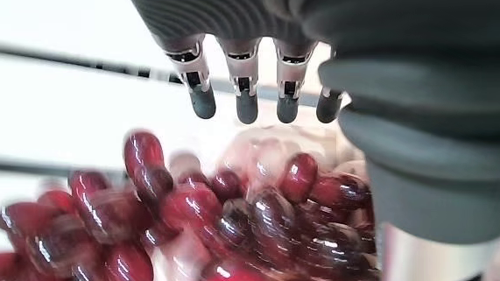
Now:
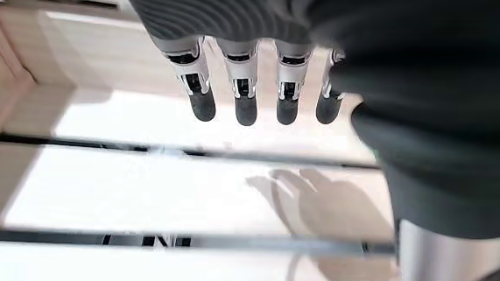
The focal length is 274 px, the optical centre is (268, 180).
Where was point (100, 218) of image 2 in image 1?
[47, 46]
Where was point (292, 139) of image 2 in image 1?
out of view
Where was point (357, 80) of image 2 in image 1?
on the gripper
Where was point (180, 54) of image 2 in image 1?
on the gripper
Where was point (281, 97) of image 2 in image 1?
on the gripper
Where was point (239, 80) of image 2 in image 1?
on the gripper
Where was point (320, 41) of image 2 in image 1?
on the gripper
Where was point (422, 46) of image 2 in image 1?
on the gripper
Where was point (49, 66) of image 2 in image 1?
out of view
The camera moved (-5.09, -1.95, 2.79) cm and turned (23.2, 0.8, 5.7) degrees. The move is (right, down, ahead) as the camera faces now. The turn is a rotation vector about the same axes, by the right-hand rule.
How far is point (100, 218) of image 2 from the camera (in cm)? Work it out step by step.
Match in image 1: (47, 46)
Lens distortion: small
Corrected for the turn = (47, 46) rotated by (-23.2, -0.8, -5.7) degrees = (54, 186)
Disparity in x = 54 − 100 = -46 px
Pixels from centre = 54 − 268 = -214 px
Depth = (focal length × move right − pixels from centre × move ahead) ÷ disparity = (274 × (-5.09) − (-214) × 2.79) ÷ (-46) = (-1394.66 − (-597.06)) ÷ (-46) = -797.6 ÷ (-46) = 17.3 cm
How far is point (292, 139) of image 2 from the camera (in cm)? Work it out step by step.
Match in image 1: out of view, so can't triangulate
Estimated depth ≈ 24.0 cm
